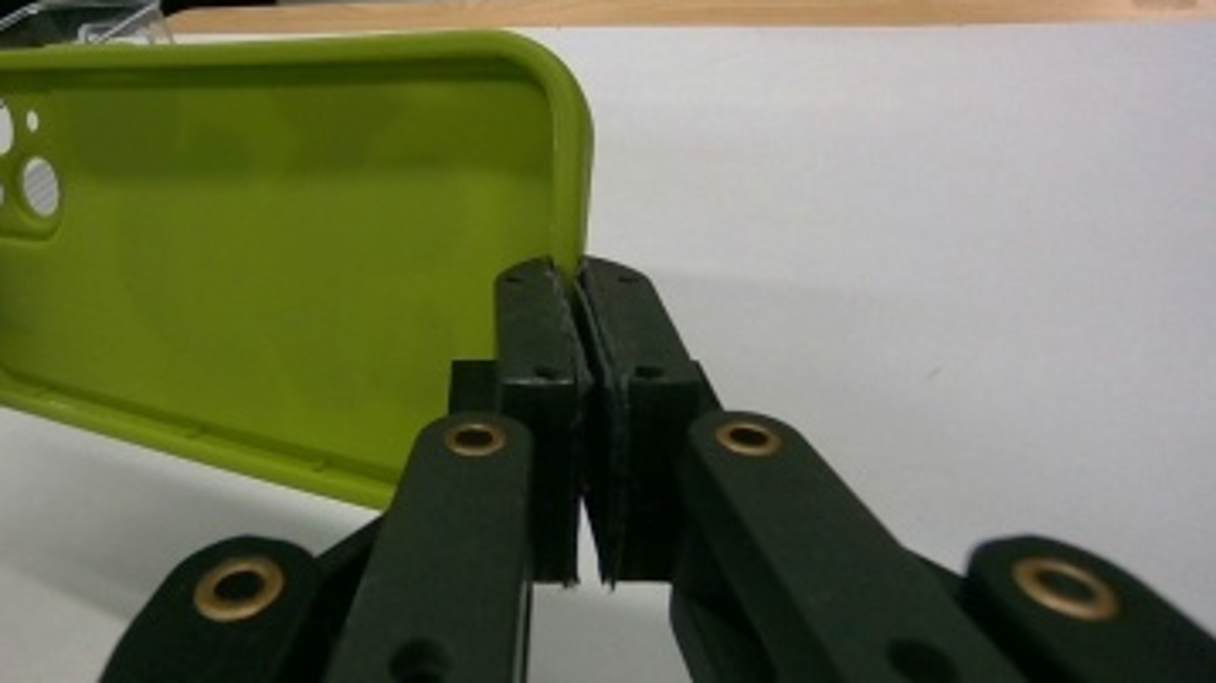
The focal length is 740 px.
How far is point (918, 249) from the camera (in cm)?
24.6
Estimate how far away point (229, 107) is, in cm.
13.1
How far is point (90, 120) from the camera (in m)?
0.147
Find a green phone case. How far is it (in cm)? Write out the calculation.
Pixel: (225, 304)
Edge pixels: (239, 44), (256, 475)
Size in the image = √((256 − 239)² + (475 − 44)²) = 431 px
Physical size ≈ 8.1 cm
Distance from the camera = focal length × physical size / size in the image = 740 × 8.1 / 431 = 13.9 cm
